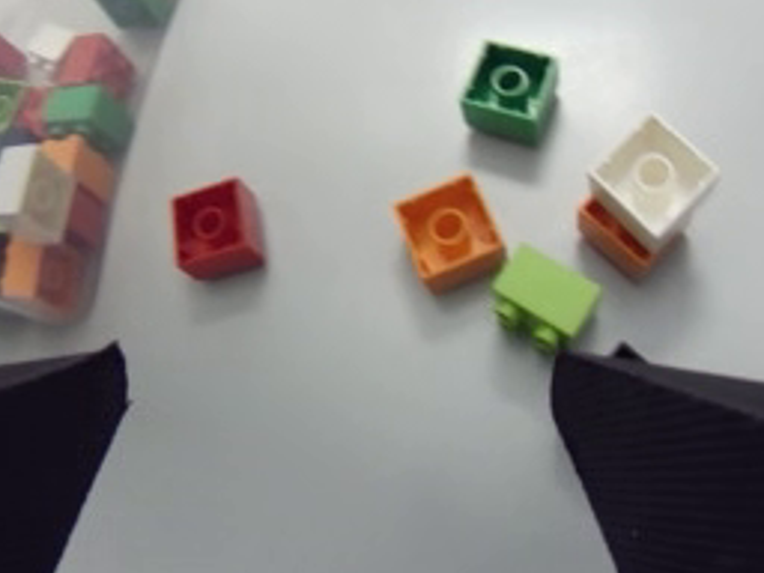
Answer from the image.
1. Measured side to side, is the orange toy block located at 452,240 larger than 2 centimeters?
Yes.
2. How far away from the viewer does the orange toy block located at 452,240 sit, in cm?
Approx. 23.6 centimeters.
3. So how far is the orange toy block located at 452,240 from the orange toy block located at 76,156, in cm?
Approx. 16.7 centimeters.
